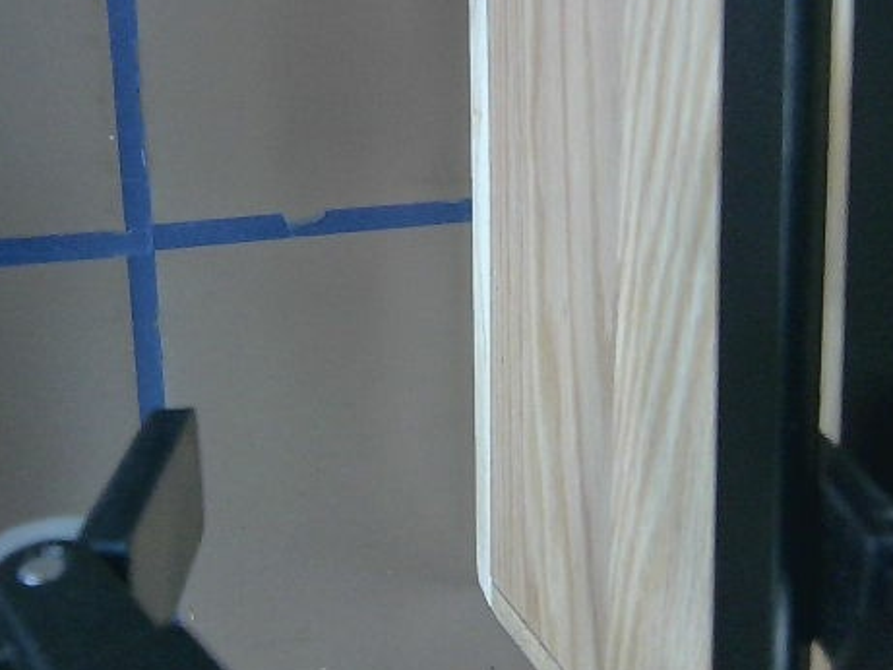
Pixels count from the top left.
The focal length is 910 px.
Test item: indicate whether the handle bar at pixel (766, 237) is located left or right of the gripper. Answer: Right
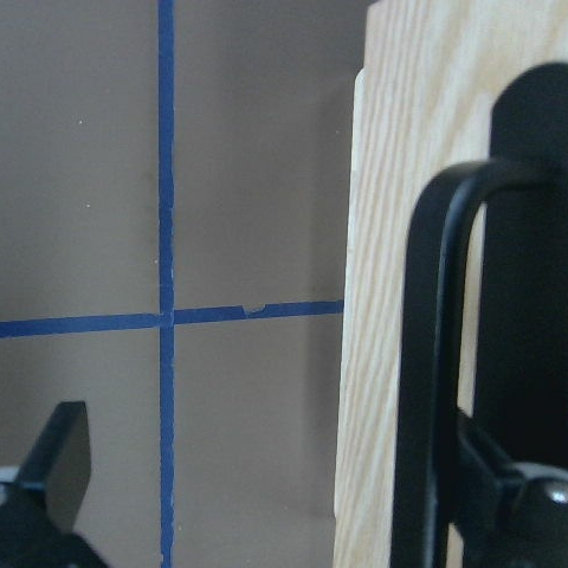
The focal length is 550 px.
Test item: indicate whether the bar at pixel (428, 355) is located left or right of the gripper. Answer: Right
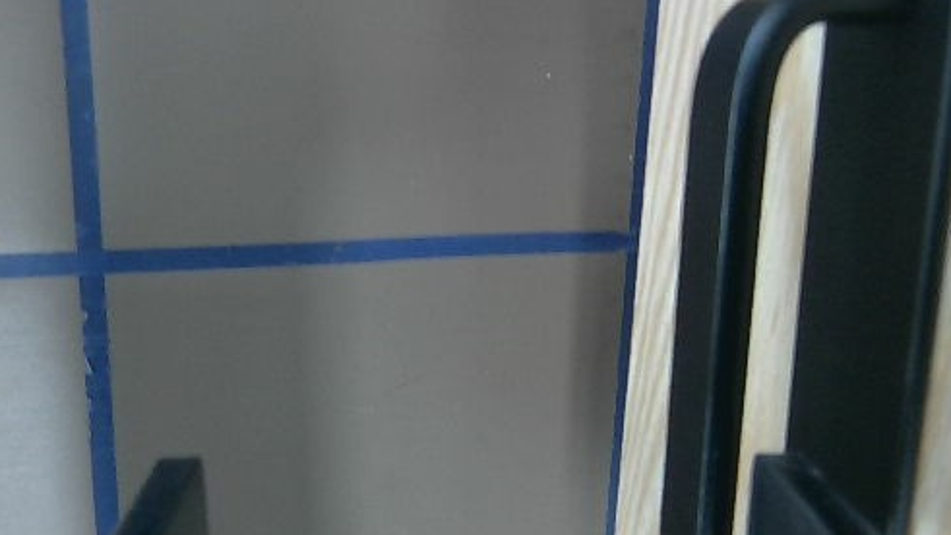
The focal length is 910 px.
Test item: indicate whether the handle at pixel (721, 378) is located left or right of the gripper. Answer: Right
